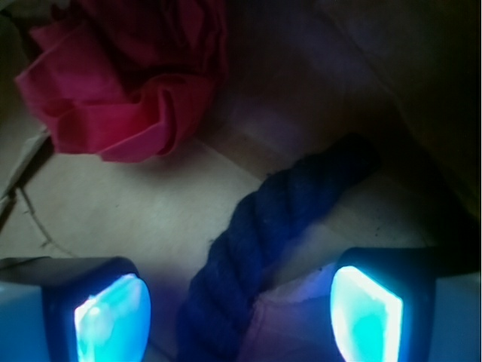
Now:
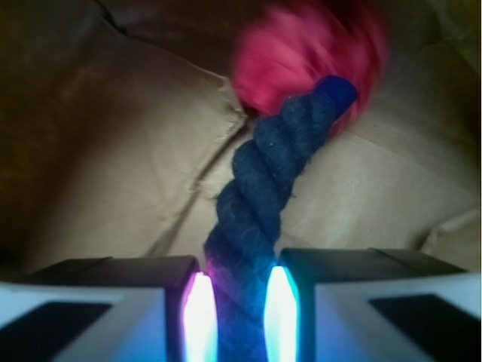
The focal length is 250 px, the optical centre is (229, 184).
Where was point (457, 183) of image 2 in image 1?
[350, 214]
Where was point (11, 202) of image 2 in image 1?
out of view
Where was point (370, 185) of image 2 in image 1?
[208, 203]
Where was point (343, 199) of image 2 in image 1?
[169, 219]
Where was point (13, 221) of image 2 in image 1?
out of view
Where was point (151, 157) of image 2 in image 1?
out of view
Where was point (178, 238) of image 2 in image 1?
out of view
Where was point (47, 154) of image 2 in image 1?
out of view
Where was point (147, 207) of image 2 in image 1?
out of view
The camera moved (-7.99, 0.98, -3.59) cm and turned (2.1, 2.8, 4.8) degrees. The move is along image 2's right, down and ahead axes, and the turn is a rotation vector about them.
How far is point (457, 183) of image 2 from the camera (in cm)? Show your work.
Match in image 1: (350, 214)
Lens distortion: too large to triangulate
Depth by eye ≈ 11.6 cm
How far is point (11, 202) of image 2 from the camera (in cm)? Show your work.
Match in image 1: out of view, so can't triangulate
Depth by eye ≈ 13.6 cm
